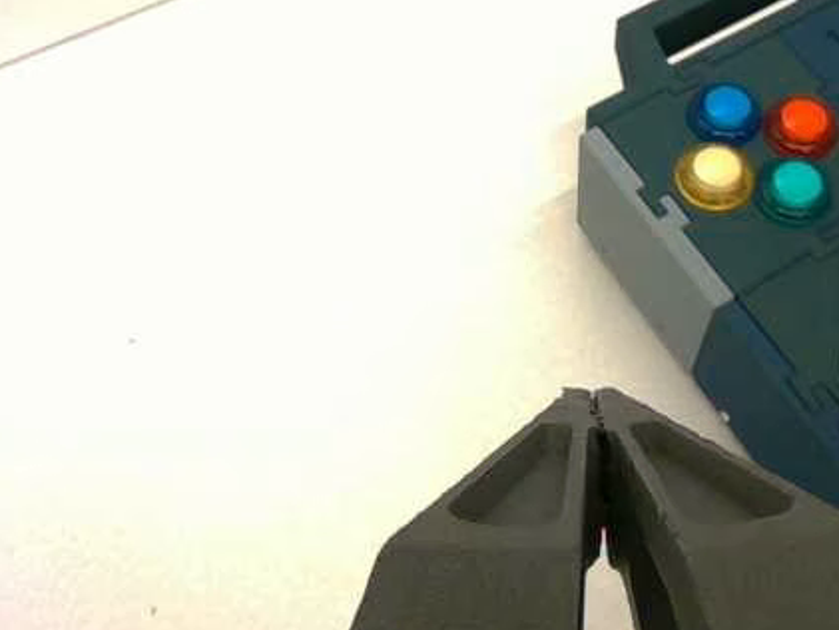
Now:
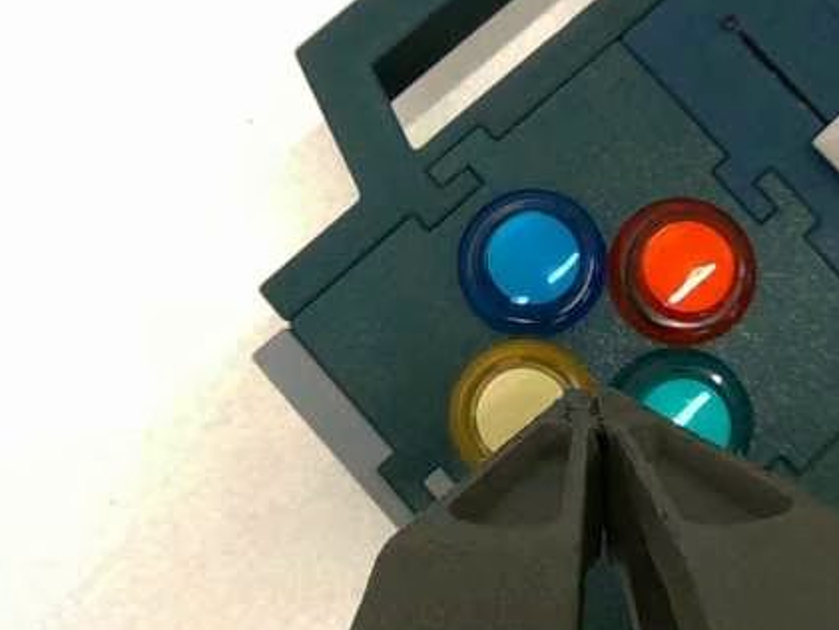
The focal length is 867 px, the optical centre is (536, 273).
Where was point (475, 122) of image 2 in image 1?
[701, 57]
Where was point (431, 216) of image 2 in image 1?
[676, 91]
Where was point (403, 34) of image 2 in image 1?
[669, 19]
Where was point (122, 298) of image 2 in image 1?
[457, 181]
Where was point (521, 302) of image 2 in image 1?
[717, 127]
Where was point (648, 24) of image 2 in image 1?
[790, 28]
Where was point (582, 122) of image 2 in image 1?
[754, 63]
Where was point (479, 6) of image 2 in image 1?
[703, 21]
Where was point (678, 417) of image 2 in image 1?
[795, 177]
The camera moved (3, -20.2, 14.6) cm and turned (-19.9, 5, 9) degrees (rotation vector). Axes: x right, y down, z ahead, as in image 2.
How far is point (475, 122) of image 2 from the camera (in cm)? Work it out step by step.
Same point in image 1: (701, 57)
Lens distortion: small
Corrected for the turn = (701, 57) rotated by (19.9, -5, -9) degrees = (577, -326)
Shift in y = -326 - 122 = -448 px
Pixels from centre = -326 - 273 = -599 px
Depth = (focal length × move down - pixels from centre × move ahead) / shift = (867 × (-20.2) - (-599) × 14.6) / (-448) = (-17513.4 - (-8745.4)) / (-448) = -8768 / (-448) = 19.6 cm
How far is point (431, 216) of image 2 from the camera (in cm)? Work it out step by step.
Same point in image 1: (676, 91)
Lens distortion: small
Corrected for the turn = (676, 91) rotated by (19.9, -5, -9) degrees = (554, -277)
Shift in y = -277 - 216 = -493 px
Pixels from centre = -277 - 273 = -550 px
Depth = (focal length × move down - pixels from centre × move ahead) / shift = (867 × (-20.2) - (-550) × 14.6) / (-493) = (-17513.4 - (-8030)) / (-493) = -9483.4 / (-493) = 19.2 cm
